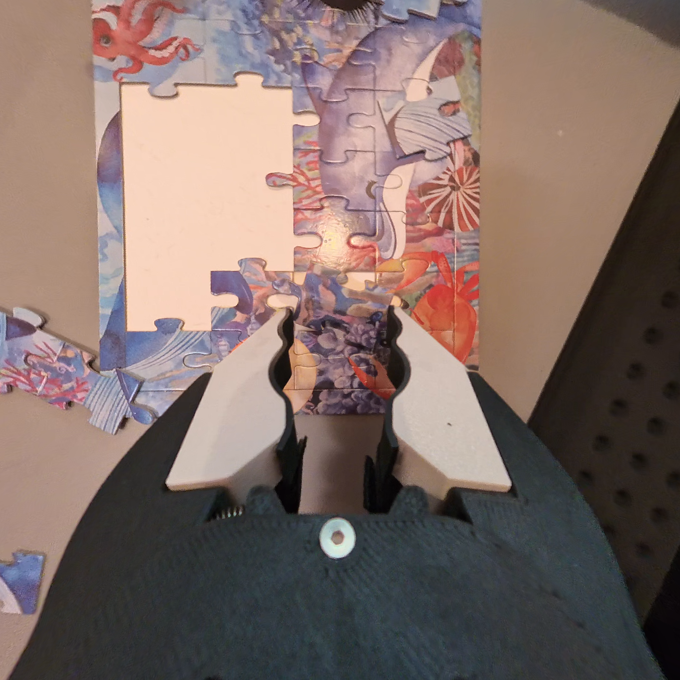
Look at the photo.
Prompt: What depth would a depth sensor at the camera report for the surface at (12, 570) in m? No need to be exact.
Response: 0.16 m

Prompt: Depth estimate for the surface at (403, 594), please. Give it in m. No need to be exact.
Response: 0.04 m

Prompt: how far away is the surface at (637, 173) from the camera in this shot
Give it in m. No need to be exact.
Response: 0.17 m

Prompt: Work out how far the surface at (531, 401) is from the camera's viewpoint. Give it in m. No need to be exact.
Response: 0.17 m

Prompt: Checking: how far is the surface at (371, 60) from my camera right now in m? No need to be exact.
Response: 0.16 m

Prompt: Can you tell how far the surface at (612, 91) is from the camera in m? No need to be exact.
Response: 0.17 m

